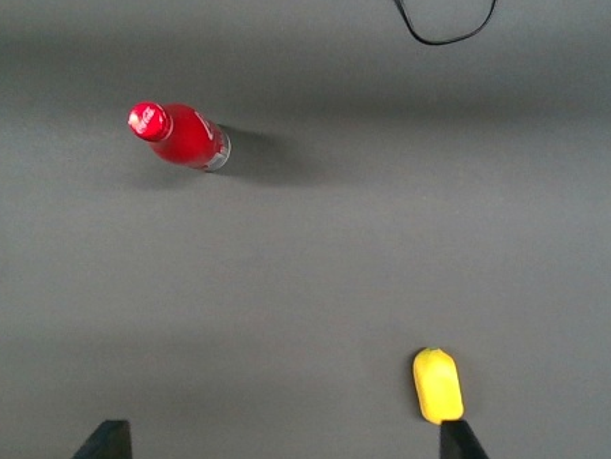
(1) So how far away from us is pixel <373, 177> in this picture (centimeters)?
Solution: Maybe 59.9 cm.
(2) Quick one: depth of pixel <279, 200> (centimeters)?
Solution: The camera is 60.3 cm from pixel <279, 200>.
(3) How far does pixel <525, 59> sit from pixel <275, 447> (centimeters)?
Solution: Roughly 51.9 cm in a straight line.
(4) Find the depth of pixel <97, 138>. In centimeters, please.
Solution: 60.4 cm.
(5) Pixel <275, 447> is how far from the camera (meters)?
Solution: I'd say 0.627 m.
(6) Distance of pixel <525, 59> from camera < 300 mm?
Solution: no
